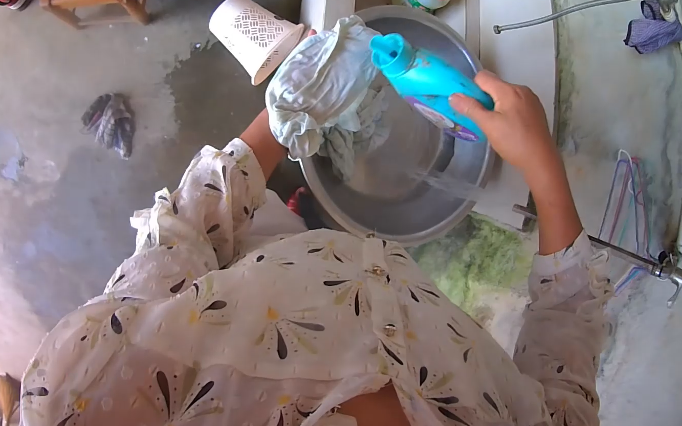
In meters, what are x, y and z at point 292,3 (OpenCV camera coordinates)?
(-0.196, -0.884, 1.110)

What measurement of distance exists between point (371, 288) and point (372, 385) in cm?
10.9

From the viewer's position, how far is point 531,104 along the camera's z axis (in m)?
0.269

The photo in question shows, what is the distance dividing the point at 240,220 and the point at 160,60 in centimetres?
106.5

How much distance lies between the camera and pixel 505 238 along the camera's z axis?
1.006 meters

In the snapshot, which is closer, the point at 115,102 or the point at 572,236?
the point at 572,236

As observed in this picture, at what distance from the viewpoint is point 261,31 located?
0.908 m

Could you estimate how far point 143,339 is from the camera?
0.145 m

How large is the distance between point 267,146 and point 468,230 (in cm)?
102.4

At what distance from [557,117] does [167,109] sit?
1.411 m

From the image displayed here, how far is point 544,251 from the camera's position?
31.3 cm

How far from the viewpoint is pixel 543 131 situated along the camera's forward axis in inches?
10.44

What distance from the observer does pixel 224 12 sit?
882mm

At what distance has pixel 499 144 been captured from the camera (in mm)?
290

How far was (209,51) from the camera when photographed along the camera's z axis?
106.3cm

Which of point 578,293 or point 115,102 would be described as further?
point 115,102

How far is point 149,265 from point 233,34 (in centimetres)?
96.5

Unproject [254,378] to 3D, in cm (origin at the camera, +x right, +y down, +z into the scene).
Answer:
(-4.9, 10.2, 16.7)

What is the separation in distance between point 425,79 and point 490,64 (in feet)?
3.060

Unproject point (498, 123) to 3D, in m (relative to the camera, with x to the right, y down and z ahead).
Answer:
(0.164, -0.084, 0.286)
